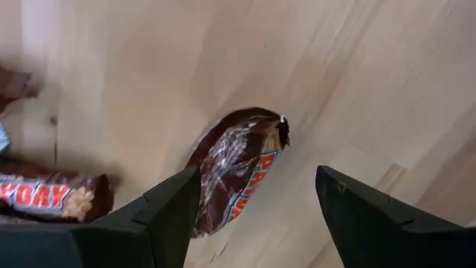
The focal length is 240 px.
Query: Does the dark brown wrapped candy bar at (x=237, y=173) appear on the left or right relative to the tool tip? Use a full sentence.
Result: In the photo, the dark brown wrapped candy bar at (x=237, y=173) is found to the left of the gripper.
